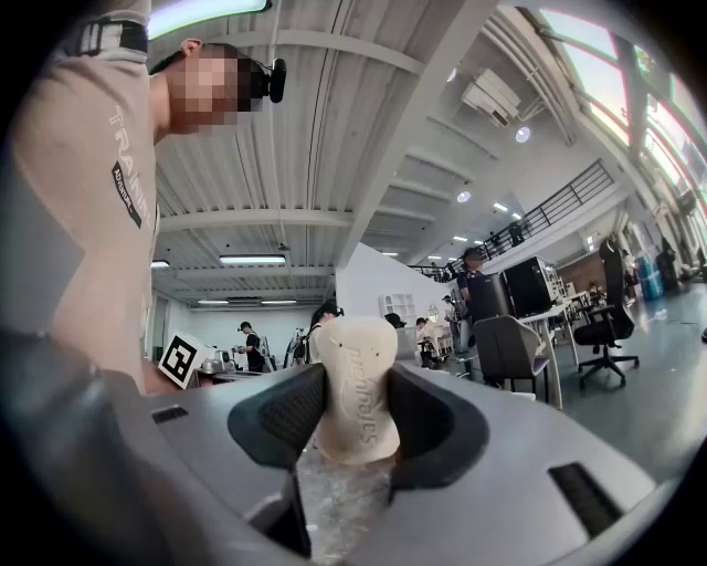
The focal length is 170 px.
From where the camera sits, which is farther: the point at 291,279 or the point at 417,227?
the point at 417,227

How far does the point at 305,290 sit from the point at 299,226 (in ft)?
8.637

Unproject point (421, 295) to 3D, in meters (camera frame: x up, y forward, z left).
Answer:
(-0.437, 5.013, -2.010)

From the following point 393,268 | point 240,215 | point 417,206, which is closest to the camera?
point 240,215

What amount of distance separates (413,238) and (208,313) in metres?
9.730

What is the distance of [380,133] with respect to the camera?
125.4cm

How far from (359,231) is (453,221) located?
651.3cm

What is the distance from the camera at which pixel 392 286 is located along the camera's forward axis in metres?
4.675

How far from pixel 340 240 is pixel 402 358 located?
2121mm

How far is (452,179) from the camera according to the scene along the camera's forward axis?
5379 mm

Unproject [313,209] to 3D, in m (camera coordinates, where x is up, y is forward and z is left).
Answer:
(1.005, 2.162, 0.613)

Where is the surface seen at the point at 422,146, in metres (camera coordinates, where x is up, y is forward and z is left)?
(4.261, 4.186, -2.050)

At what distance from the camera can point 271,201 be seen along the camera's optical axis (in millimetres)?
1869

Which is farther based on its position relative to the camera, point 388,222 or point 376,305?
point 388,222

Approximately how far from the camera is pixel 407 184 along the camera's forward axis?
551.1 cm

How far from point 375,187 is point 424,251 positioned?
7935 millimetres

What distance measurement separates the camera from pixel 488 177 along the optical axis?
4721 mm

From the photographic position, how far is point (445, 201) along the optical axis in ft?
21.216

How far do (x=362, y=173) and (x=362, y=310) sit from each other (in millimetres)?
3027

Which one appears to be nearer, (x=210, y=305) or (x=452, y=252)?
(x=210, y=305)

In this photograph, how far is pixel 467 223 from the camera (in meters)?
6.141

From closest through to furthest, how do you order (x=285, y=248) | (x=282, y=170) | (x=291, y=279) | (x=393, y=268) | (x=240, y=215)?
(x=282, y=170)
(x=240, y=215)
(x=285, y=248)
(x=291, y=279)
(x=393, y=268)

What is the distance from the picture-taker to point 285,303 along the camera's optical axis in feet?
16.236
